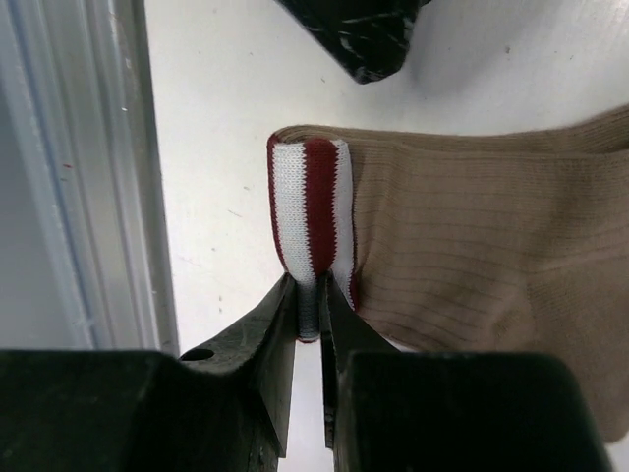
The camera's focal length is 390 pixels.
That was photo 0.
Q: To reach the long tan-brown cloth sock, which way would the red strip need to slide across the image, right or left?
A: right
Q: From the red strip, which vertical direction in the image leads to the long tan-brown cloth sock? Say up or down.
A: down
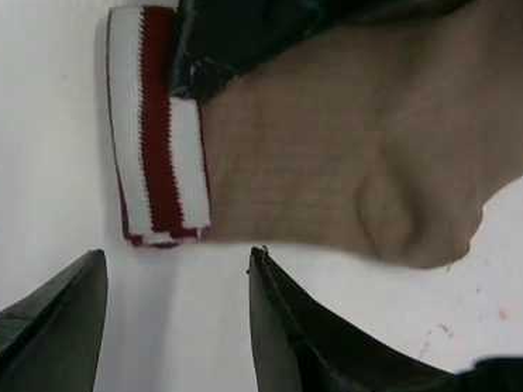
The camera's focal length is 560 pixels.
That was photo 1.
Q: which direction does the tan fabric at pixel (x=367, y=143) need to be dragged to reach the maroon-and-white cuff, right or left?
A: left
